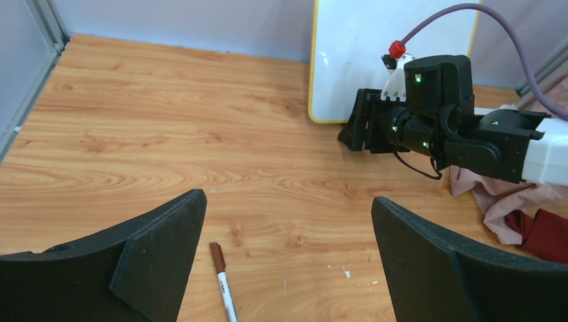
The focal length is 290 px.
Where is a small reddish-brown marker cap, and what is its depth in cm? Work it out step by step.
Pixel: (216, 247)
Edges: (214, 242), (221, 272)
Apparent span = √((221 - 214)² + (272 - 242)²) = 31 px
Real span ≈ 4.0 cm
Distance from the camera = focal length × real span / apparent span = 290 × 4.0 / 31 = 37.4 cm
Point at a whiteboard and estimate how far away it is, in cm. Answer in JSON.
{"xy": [358, 25], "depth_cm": 49.4}
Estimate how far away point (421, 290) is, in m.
0.092
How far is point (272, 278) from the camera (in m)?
0.387
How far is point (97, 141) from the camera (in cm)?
44.6
